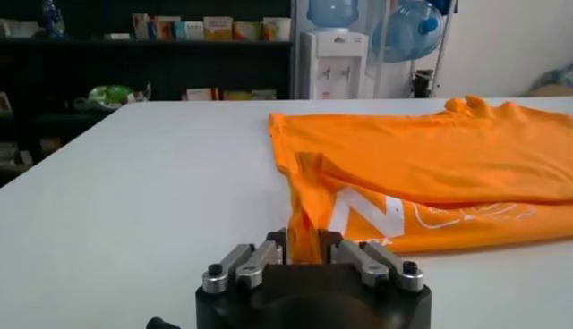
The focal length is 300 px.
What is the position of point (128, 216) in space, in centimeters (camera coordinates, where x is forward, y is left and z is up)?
(25.8, 14.2, -4.4)

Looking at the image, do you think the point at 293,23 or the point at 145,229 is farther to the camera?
the point at 293,23

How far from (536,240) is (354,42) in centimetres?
138.7

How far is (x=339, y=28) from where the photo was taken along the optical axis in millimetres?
1509

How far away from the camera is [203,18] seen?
157.5cm

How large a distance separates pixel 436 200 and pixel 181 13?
5.803 ft

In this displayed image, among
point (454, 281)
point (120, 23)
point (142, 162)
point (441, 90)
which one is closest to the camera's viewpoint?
point (454, 281)

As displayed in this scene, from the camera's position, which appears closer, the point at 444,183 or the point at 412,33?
the point at 444,183

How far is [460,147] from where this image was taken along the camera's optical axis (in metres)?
0.40

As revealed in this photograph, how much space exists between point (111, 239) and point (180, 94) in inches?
68.03

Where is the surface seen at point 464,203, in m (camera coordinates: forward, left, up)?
(0.283, -0.170, -0.035)

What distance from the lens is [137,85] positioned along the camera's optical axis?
1.75 meters

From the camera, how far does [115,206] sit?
0.27m

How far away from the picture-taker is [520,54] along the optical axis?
1983mm

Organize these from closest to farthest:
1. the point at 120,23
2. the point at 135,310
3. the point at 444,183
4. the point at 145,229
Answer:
the point at 135,310, the point at 145,229, the point at 444,183, the point at 120,23

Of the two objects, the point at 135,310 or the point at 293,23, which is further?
the point at 293,23

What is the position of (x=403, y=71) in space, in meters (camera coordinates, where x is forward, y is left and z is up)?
(1.923, -0.750, 0.625)

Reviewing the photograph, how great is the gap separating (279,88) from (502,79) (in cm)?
158.5

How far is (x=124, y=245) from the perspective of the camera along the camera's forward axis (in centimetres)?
22.7

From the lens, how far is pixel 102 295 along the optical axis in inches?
7.30

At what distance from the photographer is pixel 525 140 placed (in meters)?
0.42

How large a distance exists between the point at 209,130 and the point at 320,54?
1147 mm

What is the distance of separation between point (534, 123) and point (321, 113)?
357 millimetres
